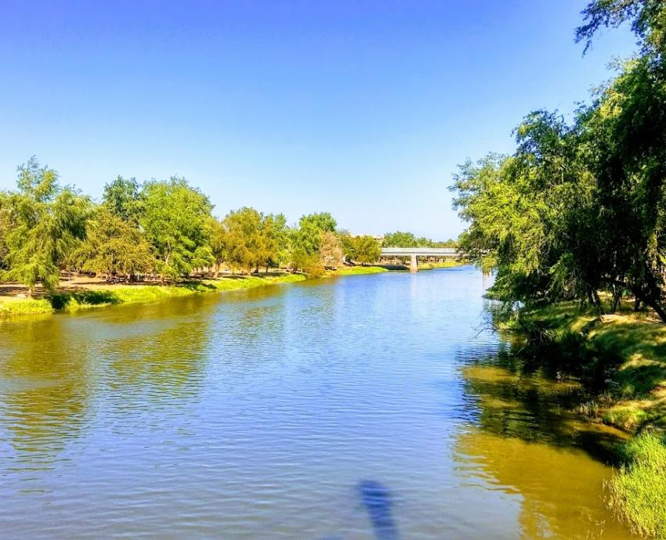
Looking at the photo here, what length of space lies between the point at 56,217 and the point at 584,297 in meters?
48.0

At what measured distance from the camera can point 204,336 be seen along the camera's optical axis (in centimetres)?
3703

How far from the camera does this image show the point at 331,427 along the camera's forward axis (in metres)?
17.7

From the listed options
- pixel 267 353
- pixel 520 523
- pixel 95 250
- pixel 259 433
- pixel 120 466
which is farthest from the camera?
pixel 95 250

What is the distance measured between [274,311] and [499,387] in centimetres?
3288

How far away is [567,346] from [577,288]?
1260cm

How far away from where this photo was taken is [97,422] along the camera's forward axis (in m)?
18.4

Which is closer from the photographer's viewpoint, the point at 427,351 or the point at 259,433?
the point at 259,433

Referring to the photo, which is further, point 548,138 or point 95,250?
point 95,250

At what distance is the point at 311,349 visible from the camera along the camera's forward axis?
3241 cm

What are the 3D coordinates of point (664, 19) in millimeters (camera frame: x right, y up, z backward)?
(7618, 5765, -11477)

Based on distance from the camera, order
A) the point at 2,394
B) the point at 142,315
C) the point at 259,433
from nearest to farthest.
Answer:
1. the point at 259,433
2. the point at 2,394
3. the point at 142,315

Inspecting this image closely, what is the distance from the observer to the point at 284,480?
1351 centimetres

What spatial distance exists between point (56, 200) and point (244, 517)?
47078 mm

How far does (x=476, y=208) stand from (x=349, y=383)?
627 inches

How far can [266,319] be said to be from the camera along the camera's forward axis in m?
46.1

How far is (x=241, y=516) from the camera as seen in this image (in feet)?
38.4

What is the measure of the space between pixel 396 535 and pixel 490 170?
3820 cm

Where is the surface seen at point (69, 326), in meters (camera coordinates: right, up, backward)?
(-21.43, -4.62, -40.62)

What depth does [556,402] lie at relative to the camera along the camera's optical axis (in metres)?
20.3

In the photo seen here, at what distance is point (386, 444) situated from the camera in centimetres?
1609

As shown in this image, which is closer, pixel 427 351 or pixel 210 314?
pixel 427 351

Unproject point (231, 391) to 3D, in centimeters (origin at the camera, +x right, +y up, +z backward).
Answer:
(-458, -550, -2258)
